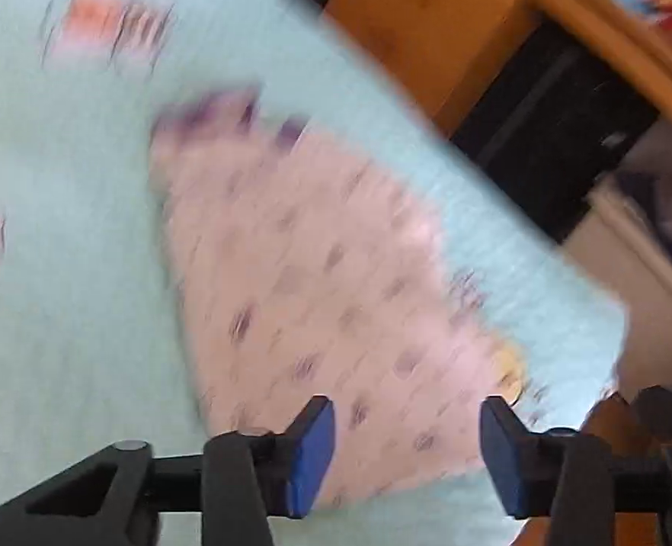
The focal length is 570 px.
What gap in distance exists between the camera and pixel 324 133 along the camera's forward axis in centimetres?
50.3

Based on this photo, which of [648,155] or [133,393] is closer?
[133,393]

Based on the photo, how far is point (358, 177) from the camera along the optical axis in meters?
0.468

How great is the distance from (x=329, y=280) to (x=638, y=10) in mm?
976

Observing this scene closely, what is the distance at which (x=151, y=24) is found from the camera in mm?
526

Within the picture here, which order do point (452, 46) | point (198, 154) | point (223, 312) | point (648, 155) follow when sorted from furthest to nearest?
point (648, 155) → point (452, 46) → point (198, 154) → point (223, 312)

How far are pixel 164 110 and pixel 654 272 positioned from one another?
1127mm

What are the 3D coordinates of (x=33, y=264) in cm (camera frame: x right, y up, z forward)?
(-18.0, 0.5, 30.0)

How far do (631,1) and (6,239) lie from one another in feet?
3.709

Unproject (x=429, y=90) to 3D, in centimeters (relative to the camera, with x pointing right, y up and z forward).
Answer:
(20.3, 41.1, 121.5)

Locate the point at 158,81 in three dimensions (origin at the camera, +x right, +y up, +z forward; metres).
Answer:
(-0.160, 0.168, 0.466)

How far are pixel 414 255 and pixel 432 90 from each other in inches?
35.35

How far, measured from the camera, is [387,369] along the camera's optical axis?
0.338 meters

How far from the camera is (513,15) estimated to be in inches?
41.77

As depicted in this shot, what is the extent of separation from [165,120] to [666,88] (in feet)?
2.877

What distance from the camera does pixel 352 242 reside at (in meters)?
0.398

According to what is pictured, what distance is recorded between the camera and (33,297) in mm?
287

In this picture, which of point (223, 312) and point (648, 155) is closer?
point (223, 312)

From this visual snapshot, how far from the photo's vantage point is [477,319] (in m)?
0.387

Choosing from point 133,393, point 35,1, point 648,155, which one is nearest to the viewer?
point 133,393

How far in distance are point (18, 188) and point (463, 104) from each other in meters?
1.142

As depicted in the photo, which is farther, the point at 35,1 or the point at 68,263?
the point at 35,1

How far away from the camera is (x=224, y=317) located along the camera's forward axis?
32.0 cm
